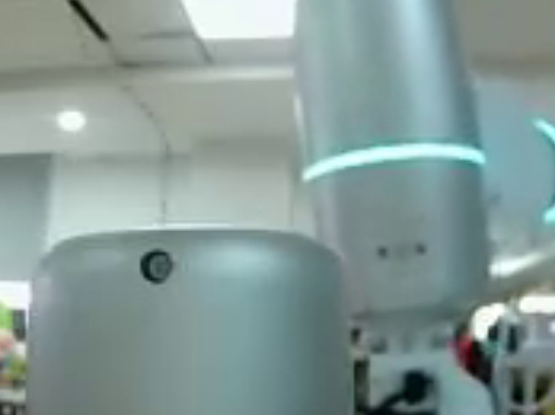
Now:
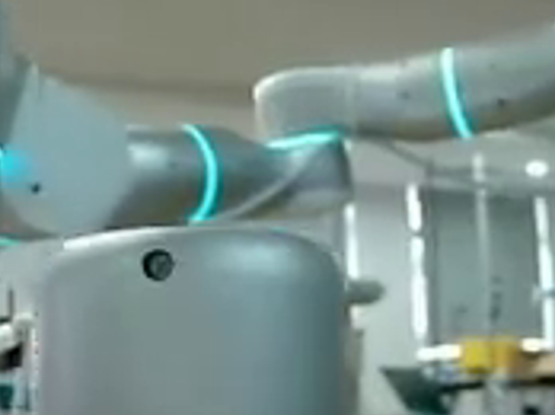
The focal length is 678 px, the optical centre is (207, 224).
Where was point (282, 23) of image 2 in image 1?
out of view
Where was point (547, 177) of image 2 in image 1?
out of view
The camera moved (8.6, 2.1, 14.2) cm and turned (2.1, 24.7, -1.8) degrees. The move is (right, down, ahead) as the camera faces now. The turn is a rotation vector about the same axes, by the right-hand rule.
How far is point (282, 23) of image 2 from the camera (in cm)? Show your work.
Same point in image 1: out of view, so can't triangulate
Estimated depth ≈ 339.9 cm
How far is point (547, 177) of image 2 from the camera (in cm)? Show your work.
Same point in image 1: out of view, so can't triangulate
Estimated depth ≈ 487.3 cm
